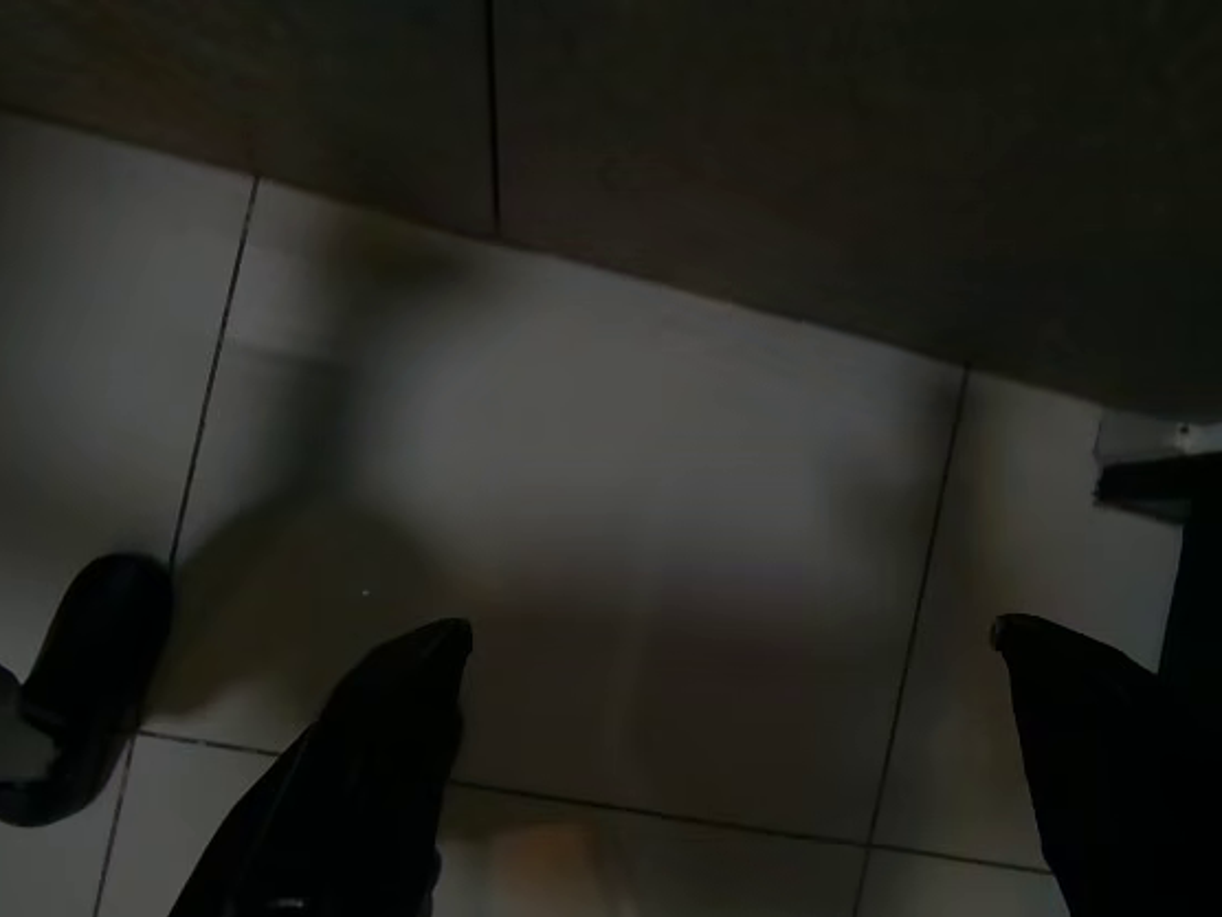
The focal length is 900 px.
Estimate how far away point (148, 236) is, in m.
0.607
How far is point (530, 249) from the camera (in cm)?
64.1
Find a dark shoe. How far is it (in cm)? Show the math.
Position in the image: (71, 685)
Edges: (36, 823), (133, 557)
Size in the image = sqrt((133 - 36)^2 + (823 - 557)^2) = 283 px
True size ≈ 17.9 cm
Distance = focal length * true size / size in the image = 900 * 17.9 / 283 = 56.9 cm
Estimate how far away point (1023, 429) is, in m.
0.733
